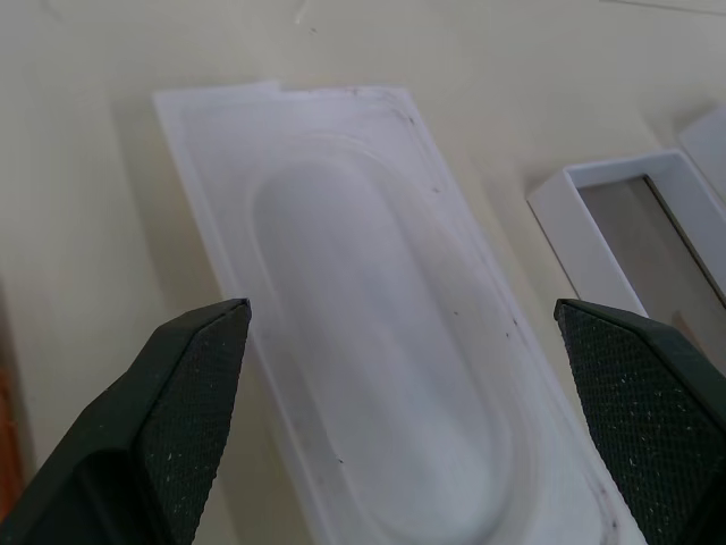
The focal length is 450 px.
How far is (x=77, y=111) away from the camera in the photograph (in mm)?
128

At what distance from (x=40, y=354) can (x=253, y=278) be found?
53 millimetres

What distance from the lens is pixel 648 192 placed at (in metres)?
0.23

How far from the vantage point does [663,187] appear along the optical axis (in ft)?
0.74

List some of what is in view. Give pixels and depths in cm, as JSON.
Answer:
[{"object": "white insert", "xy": [374, 386], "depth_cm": 12.3}]

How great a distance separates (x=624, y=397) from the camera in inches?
2.98

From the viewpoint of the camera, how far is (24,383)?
0.10 metres

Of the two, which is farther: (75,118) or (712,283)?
(712,283)

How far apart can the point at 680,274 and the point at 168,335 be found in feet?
0.74

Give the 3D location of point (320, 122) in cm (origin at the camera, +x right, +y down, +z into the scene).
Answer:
(-1.4, -5.2, 15.2)

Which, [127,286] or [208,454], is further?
[127,286]

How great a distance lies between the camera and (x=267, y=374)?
0.351 feet

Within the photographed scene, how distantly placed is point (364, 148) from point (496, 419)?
98mm

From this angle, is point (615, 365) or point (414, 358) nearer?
point (615, 365)

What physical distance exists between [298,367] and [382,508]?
40 millimetres

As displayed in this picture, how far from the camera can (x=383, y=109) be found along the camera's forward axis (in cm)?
16.5

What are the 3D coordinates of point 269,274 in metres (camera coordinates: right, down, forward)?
(-0.025, 0.000, 0.121)

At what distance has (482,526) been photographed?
12.1 centimetres
